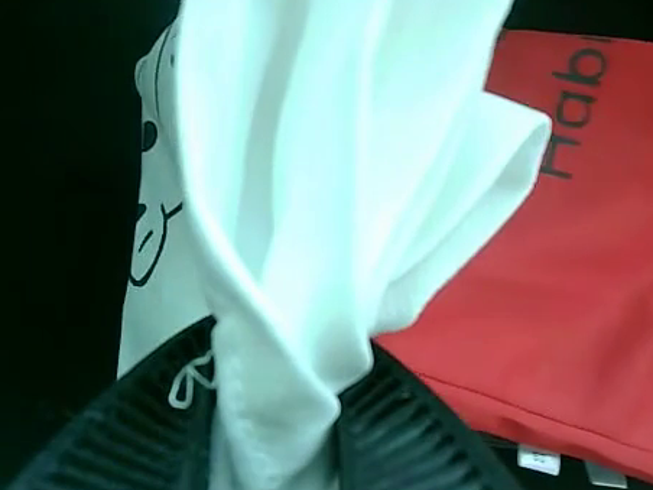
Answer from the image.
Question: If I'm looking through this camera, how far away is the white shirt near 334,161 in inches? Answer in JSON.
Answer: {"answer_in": 4.6}

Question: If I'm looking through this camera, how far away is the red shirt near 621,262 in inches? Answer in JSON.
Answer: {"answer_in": 9.2}

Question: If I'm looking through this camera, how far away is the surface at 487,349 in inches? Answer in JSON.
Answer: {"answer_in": 8.6}

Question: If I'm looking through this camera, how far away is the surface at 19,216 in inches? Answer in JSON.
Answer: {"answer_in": 10.5}

